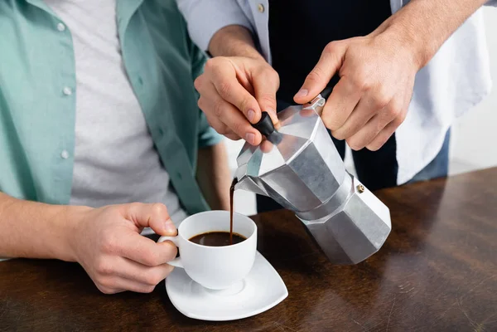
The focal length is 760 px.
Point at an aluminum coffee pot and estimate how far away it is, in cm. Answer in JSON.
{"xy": [315, 184], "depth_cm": 79.6}
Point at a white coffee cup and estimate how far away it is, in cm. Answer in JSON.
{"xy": [215, 256], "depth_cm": 80.4}
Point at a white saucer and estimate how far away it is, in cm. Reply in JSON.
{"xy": [229, 299], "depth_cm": 82.9}
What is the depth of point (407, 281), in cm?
85.5
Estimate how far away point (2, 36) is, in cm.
99.4
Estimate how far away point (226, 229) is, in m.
0.899
